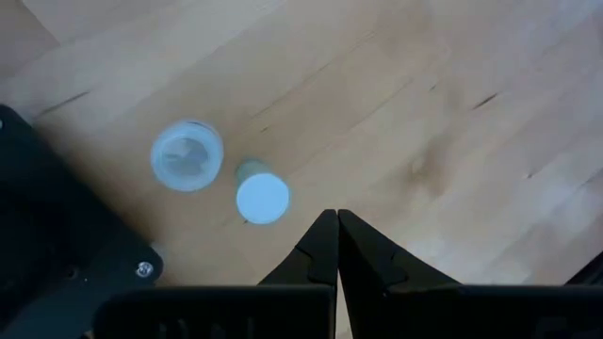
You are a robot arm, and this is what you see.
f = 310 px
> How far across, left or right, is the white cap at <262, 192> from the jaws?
left: 0.031 m
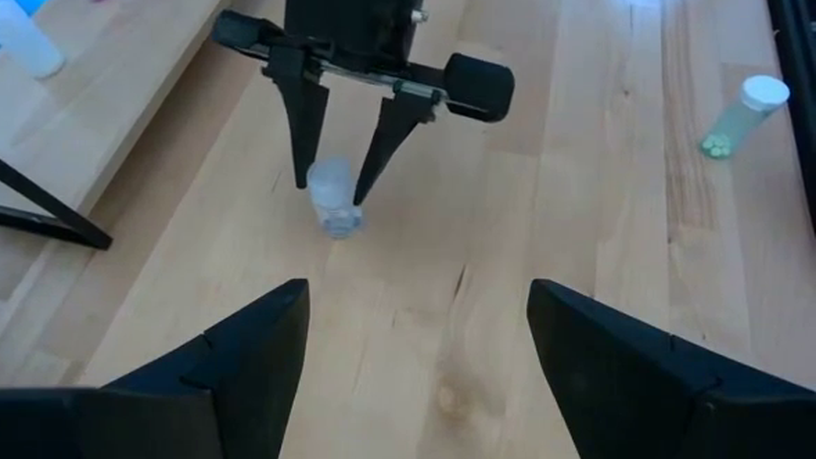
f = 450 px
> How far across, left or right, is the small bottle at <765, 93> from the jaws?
right: 0.251 m
